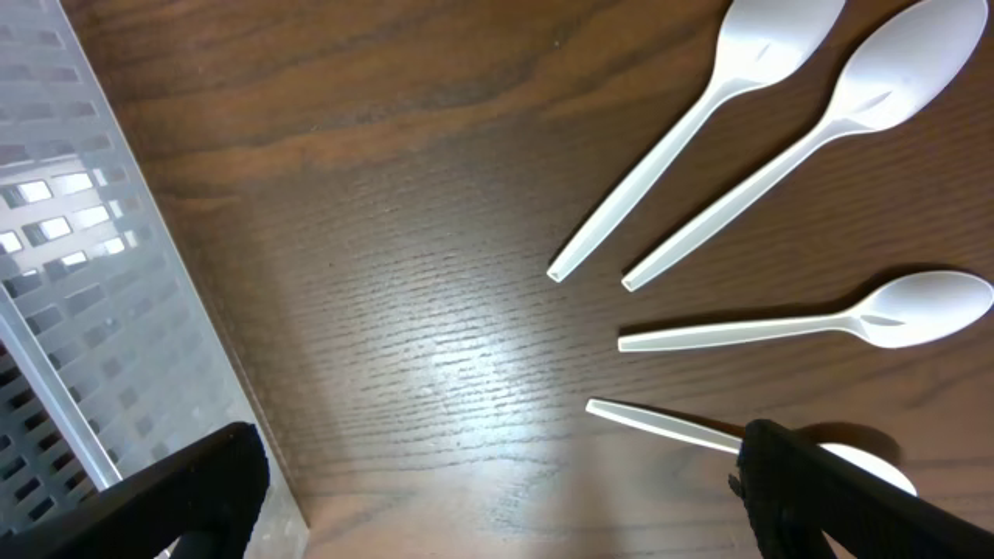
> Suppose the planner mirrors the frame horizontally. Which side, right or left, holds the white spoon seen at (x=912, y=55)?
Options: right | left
left
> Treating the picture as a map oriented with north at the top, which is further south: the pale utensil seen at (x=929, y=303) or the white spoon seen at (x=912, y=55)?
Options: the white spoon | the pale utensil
the pale utensil
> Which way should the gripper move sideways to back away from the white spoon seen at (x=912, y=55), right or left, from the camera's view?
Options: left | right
left
